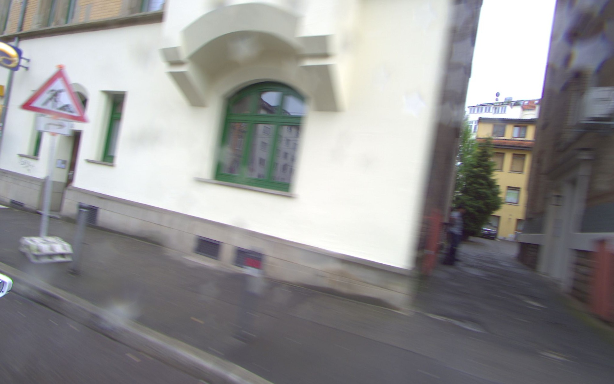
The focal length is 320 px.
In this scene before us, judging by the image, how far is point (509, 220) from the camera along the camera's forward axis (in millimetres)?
29370

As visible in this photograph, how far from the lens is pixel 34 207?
8.74m

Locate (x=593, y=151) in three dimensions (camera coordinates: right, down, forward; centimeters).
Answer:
(640, -107, 709)

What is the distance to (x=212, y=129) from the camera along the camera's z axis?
251 inches

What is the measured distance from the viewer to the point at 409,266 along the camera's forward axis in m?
4.71

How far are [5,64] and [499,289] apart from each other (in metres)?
14.3

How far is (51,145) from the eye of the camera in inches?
348

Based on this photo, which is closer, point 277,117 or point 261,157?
point 277,117

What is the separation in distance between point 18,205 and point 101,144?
3.67 meters

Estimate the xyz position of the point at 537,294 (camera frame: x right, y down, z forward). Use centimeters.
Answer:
(492, 194, 677)

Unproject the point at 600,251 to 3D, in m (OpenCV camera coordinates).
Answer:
(5.28, 0.88, 5.71)

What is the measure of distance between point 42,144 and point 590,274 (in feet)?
45.0

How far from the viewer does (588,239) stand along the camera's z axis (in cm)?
655

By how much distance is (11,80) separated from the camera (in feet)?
33.1

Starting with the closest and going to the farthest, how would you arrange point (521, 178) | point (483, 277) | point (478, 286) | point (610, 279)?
point (610, 279)
point (478, 286)
point (483, 277)
point (521, 178)

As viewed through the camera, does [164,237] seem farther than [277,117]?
Yes

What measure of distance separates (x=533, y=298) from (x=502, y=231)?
88.0 feet

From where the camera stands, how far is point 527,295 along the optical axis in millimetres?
6511

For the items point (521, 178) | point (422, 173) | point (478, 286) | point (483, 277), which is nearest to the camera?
point (422, 173)

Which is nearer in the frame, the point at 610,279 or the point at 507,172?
the point at 610,279

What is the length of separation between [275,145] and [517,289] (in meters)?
6.08

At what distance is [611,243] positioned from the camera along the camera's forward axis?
527 centimetres

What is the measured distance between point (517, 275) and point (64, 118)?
434 inches
